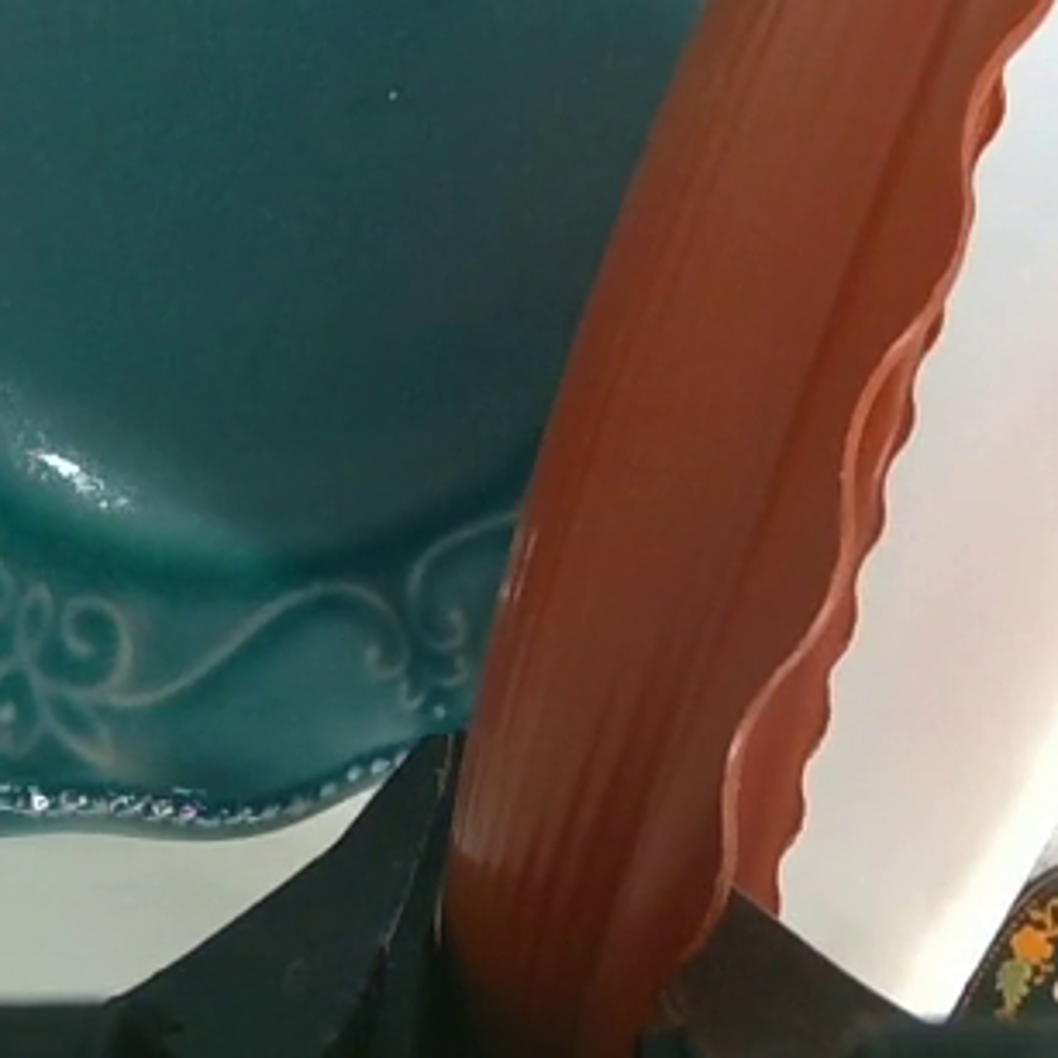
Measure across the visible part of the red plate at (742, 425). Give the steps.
Physical span ~ 1.8 cm
Opposite edges: (566, 379), (882, 478)
Span in the image = sqrt((882 - 566)**2 + (478 - 379)**2) = 331 px
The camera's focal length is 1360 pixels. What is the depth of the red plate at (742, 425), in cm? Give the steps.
Distance from the camera = focal length * physical span / span in the image = 1360 * 1.8 / 331 = 7.4 cm
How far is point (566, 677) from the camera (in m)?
0.07
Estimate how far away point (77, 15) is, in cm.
14.5
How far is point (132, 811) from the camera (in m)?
0.19
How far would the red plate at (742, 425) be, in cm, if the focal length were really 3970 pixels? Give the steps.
Distance from the camera = focal length * physical span / span in the image = 3970 * 1.8 / 331 = 21.6 cm
